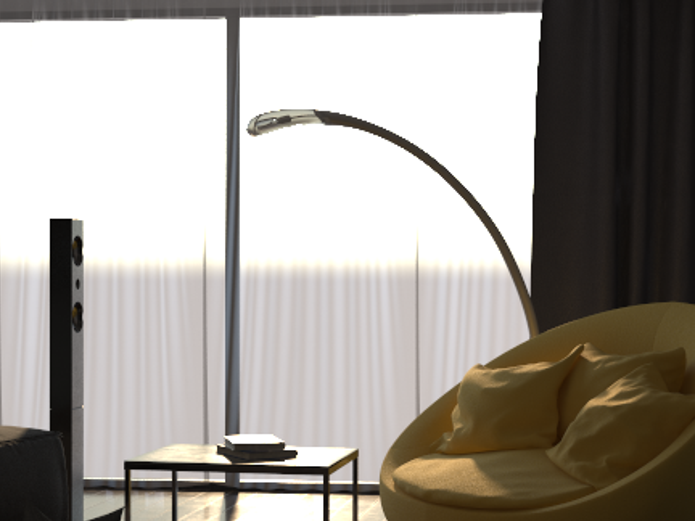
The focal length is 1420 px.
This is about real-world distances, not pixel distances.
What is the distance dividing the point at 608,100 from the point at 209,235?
2.12 meters

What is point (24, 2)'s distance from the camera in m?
7.42

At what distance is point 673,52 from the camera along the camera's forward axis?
677cm

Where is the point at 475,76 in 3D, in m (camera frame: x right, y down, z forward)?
(0.65, -0.93, 7.17)

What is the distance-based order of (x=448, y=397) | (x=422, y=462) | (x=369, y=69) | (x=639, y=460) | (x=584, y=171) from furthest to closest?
(x=369, y=69), (x=584, y=171), (x=448, y=397), (x=422, y=462), (x=639, y=460)

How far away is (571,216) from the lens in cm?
680

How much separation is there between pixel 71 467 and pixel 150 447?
3040 millimetres

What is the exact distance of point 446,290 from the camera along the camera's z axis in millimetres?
7129

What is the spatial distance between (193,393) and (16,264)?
116 cm

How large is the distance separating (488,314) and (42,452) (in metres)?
3.66

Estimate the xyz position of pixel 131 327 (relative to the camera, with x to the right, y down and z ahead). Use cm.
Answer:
(-112, 35, 734)

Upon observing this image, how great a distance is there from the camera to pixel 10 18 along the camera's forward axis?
742 centimetres

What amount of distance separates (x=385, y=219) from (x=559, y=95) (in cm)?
109

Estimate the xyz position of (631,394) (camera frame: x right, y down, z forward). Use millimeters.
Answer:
(960, 455, 4786)

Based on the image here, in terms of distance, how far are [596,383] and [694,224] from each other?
1.90 metres

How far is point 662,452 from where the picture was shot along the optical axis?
4.52m

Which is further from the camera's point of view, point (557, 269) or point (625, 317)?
point (557, 269)

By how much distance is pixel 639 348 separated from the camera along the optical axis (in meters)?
5.41

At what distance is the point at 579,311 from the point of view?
22.2ft

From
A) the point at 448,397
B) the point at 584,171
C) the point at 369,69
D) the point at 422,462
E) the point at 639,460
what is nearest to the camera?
the point at 639,460

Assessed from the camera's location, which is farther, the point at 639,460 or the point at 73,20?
the point at 73,20

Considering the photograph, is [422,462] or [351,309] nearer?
[422,462]

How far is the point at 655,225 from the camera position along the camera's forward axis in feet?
22.4
